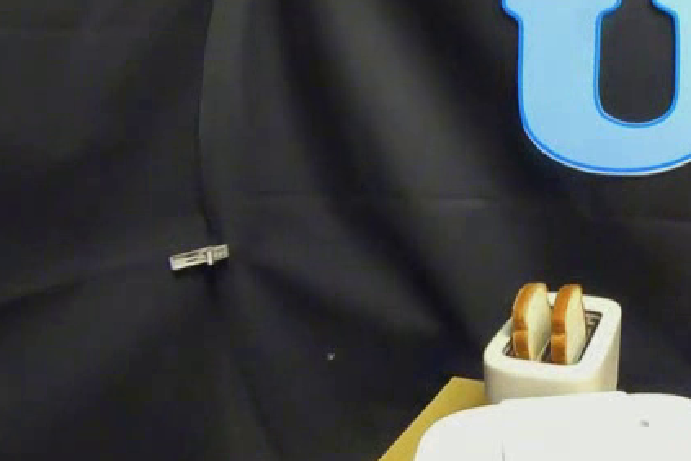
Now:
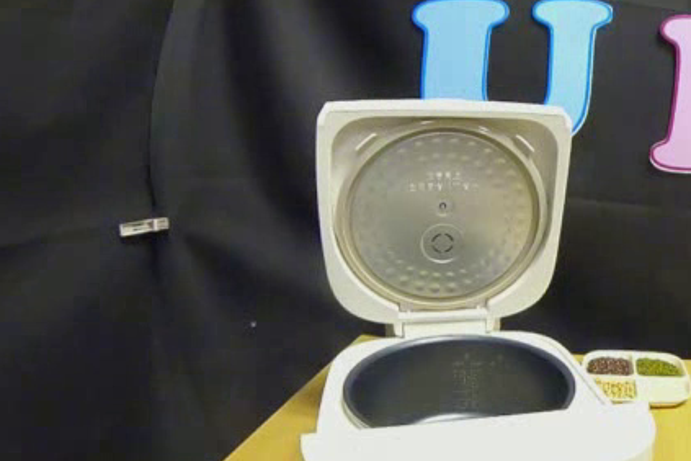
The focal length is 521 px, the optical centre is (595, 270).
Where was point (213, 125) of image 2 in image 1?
[271, 137]
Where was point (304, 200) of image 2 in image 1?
[384, 222]
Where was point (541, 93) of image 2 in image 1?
[667, 97]
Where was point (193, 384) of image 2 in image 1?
[265, 425]
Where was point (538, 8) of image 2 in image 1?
out of view
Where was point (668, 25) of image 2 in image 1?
out of view
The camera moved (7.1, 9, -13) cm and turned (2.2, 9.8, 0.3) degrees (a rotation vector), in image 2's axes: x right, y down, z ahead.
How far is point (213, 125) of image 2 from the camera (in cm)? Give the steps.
Match in image 1: (271, 137)
Lens distortion: too large to triangulate
Estimated depth ~ 71.9 cm
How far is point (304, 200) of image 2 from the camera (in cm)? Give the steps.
Match in image 1: (384, 222)
Lens distortion: too large to triangulate
Estimated depth ~ 79.8 cm
